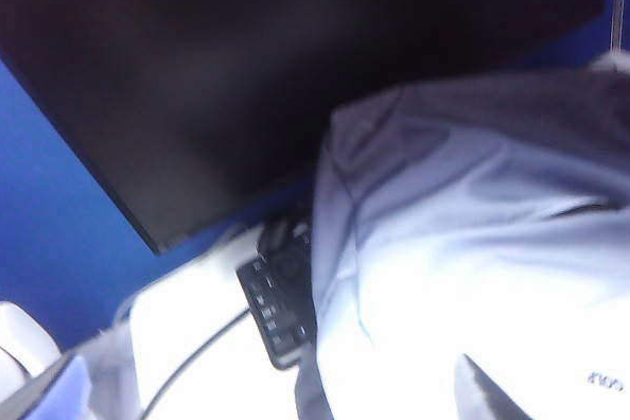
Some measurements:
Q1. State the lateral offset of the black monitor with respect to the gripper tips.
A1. Something like 10.1 cm to the left.

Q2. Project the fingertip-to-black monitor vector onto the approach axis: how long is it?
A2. Roughly 35.3 cm.

